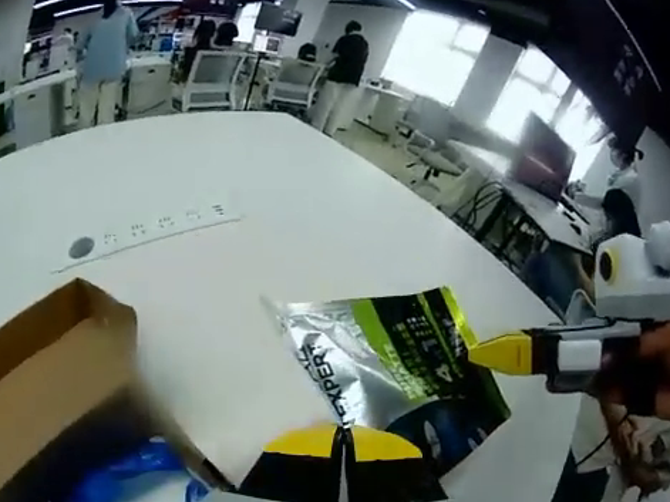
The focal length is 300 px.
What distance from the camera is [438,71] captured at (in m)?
3.699

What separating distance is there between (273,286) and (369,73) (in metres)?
4.968

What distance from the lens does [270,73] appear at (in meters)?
2.752

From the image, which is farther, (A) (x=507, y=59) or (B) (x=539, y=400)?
(A) (x=507, y=59)

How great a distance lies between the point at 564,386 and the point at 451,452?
0.095 meters

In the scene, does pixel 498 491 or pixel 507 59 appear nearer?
pixel 498 491

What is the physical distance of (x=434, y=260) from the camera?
0.496 metres

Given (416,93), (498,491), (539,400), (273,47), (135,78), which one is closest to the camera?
(498,491)

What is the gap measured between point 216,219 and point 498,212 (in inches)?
34.18

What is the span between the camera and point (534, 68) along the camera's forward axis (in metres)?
2.850

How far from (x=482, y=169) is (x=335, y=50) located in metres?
2.029

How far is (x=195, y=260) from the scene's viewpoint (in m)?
0.334

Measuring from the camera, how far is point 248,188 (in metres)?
0.499

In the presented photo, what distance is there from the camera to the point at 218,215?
41.6 cm

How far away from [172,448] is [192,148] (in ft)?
1.983

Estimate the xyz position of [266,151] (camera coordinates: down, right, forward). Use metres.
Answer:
(-0.232, -0.157, 0.656)

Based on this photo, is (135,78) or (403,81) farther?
(403,81)

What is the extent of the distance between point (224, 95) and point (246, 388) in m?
2.558

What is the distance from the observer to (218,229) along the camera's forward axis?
39.1cm

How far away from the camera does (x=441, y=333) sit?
201mm

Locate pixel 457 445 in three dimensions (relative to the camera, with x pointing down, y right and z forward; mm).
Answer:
(134, 86, 164)

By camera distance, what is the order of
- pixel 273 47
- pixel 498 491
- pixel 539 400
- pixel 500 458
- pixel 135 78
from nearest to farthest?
pixel 498 491 → pixel 500 458 → pixel 539 400 → pixel 135 78 → pixel 273 47

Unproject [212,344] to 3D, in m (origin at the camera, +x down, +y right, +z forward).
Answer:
(0.086, -0.117, 0.257)
